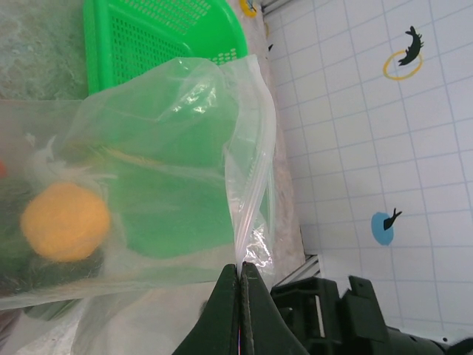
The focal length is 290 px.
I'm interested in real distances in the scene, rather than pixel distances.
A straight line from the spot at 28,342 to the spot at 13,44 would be 12 inches long.
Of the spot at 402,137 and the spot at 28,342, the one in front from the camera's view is the spot at 28,342.
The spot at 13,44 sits 12 inches from the camera.
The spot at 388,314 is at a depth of 29 inches.
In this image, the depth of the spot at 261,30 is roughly 30 inches.
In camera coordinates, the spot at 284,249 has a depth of 27 inches.
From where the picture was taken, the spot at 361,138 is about 29 inches away.
